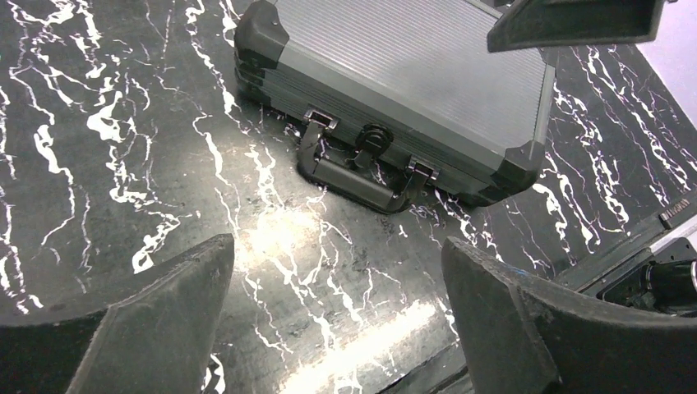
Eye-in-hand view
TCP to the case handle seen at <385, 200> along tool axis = 16.6 centimetres
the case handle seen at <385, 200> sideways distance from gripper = right by 5.0 centimetres
